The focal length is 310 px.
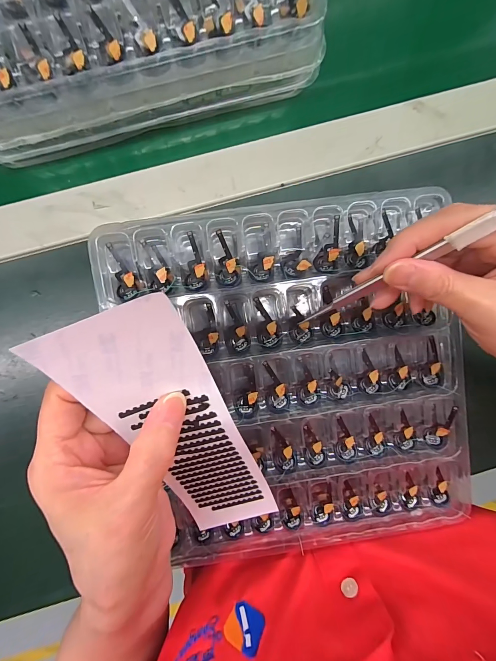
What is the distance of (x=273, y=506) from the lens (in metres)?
0.219

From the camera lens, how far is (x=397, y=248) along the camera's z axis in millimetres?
174

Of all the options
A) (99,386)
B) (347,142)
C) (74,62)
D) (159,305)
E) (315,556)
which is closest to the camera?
(159,305)

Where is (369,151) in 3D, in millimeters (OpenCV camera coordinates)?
(102, -149, 271)

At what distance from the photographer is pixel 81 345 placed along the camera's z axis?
12.5 centimetres

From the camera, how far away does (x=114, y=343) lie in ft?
0.425

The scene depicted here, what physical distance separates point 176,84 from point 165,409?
0.219m

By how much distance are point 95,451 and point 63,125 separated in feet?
0.725

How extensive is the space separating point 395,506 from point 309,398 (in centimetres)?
11.6

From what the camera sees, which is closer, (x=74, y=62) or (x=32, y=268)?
(x=74, y=62)

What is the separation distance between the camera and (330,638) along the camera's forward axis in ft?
0.616

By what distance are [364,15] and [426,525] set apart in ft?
2.565

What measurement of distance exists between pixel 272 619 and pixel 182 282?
24.0 cm

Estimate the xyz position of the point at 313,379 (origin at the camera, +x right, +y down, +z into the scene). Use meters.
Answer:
(0.050, 0.038, 0.238)

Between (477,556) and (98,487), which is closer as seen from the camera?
(98,487)

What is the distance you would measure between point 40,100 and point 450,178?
32.0 centimetres

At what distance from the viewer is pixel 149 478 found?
142 millimetres

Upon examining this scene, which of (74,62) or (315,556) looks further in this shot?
(315,556)

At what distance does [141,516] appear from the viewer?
141 millimetres

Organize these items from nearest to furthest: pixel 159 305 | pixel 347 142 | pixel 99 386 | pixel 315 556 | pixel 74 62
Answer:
1. pixel 159 305
2. pixel 99 386
3. pixel 74 62
4. pixel 315 556
5. pixel 347 142

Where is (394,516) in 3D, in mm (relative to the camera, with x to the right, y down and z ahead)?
(118, 151, 250)

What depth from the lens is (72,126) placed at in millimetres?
223

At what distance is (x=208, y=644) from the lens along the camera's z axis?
0.194m
